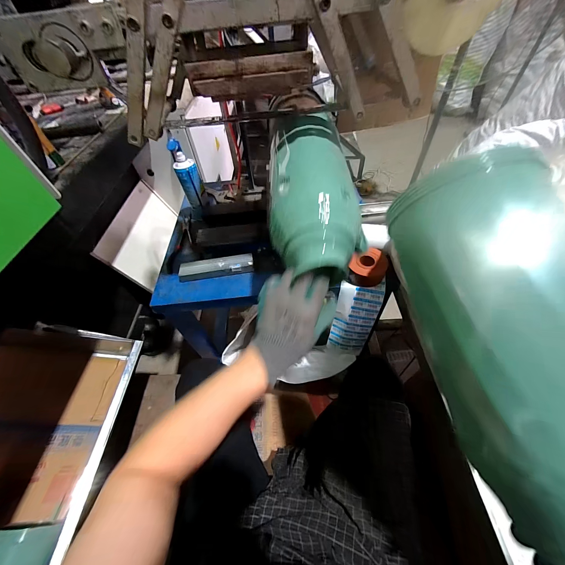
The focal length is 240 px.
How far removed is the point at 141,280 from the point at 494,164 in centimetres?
126.9

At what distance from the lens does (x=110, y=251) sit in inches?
39.56

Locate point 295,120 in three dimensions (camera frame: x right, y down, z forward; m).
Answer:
(0.026, -0.322, 0.482)

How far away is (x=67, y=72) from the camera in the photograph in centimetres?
29.0

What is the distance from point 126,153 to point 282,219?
1118 mm

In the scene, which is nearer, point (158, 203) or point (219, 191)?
point (219, 191)

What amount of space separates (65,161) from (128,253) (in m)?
0.406

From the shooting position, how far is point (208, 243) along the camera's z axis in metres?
0.634

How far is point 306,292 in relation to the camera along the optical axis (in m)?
0.325

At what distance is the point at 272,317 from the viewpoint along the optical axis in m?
0.327

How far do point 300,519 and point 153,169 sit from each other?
4.940 feet

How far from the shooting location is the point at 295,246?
0.330m

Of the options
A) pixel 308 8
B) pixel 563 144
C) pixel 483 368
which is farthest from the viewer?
pixel 563 144

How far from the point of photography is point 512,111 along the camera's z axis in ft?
4.520

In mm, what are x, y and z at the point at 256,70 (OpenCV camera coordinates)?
(-40, -326, 373)

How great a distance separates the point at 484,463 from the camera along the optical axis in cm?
20.4

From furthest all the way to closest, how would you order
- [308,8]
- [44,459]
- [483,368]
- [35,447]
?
[35,447] > [44,459] > [308,8] > [483,368]

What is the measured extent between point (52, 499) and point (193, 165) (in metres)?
1.073

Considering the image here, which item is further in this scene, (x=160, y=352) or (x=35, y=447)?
(x=160, y=352)

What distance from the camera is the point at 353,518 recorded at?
400 mm

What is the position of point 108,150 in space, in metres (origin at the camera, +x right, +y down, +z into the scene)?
(-0.655, -0.499, 0.915)

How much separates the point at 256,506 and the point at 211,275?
19.54 inches

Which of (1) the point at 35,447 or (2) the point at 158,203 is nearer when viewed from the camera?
(1) the point at 35,447
